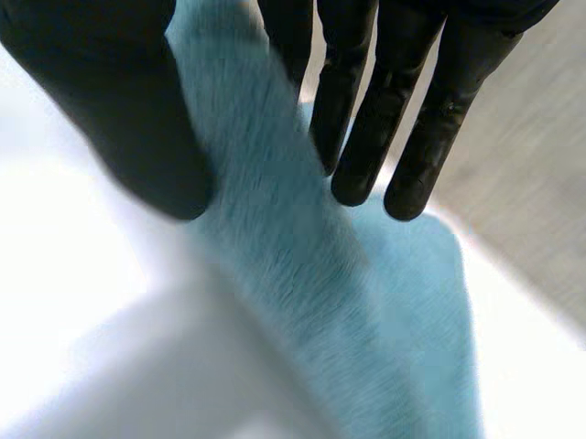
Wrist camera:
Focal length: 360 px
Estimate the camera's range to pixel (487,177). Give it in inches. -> 22.9in
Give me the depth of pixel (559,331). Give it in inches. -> 21.7in
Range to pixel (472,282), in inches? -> 21.4in
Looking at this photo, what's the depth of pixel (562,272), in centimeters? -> 55.2cm
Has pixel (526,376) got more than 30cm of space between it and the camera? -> Yes
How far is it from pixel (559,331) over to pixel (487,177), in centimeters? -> 26.1cm
